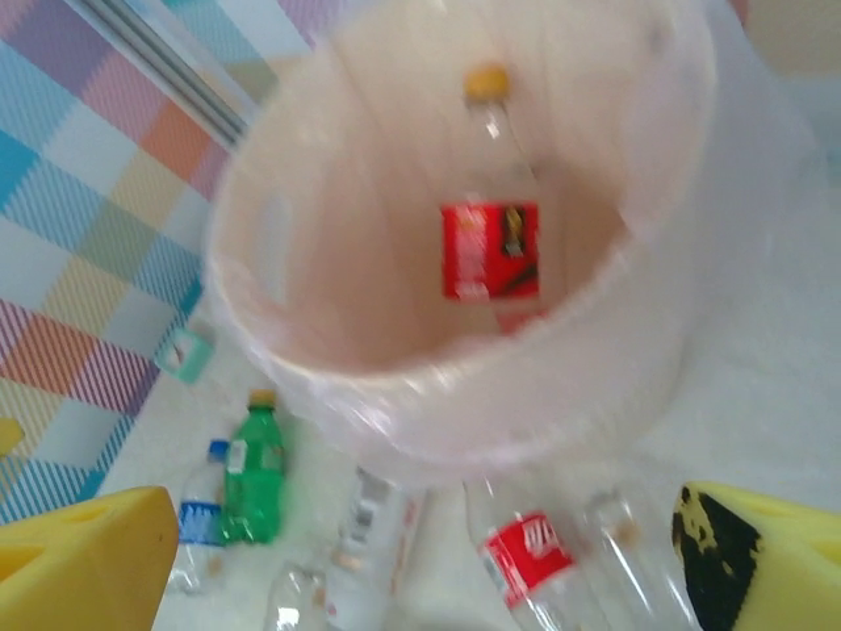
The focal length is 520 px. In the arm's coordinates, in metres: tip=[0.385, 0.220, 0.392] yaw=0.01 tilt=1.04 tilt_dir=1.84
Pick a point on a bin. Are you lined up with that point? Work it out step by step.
Bin: pixel (526, 395)
Going straight down, the gripper lands at: (622, 589)
Gap right in the image ≈ -0.004 m
Gap up in the image ≈ 0.067 m
Image right, in the arm's axes = (cos(yaw), sin(yaw)) = (cos(0.01), sin(0.01)) = (1.000, 0.010)
Image up, in the arm's axes = (-sin(yaw), cos(yaw)) = (-0.010, 1.000)
Move = gap right × image right + gap up × image up = -0.004 × (1.000, 0.010) + 0.067 × (-0.010, 1.000) = (-0.005, 0.067) m
Target = tip + move = (0.385, 0.220) + (-0.005, 0.067) = (0.380, 0.287) m
Distance to move = √((-0.005)² + 0.067²) = 0.067 m
Lined up (within 0.02 m)? 0.067 ≥ 0.02, so no
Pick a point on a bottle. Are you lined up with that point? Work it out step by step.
Bottle: pixel (493, 237)
Going straight down, the gripper lands at: (622, 589)
Gap right in the image ≈ -0.025 m
Gap up in the image ≈ 0.203 m
Image right, in the arm's axes = (cos(yaw), sin(yaw)) = (cos(0.01), sin(0.01)) = (1.000, 0.010)
Image up, in the arm's axes = (-sin(yaw), cos(yaw)) = (-0.010, 1.000)
Move = gap right × image right + gap up × image up = -0.025 × (1.000, 0.010) + 0.203 × (-0.010, 1.000) = (-0.027, 0.203) m
Target = tip + move = (0.385, 0.220) + (-0.027, 0.203) = (0.358, 0.423) m
Distance to move = √((-0.027)² + 0.203²) = 0.205 m
Lined up (within 0.02 m)? 0.205 ≥ 0.02, so no
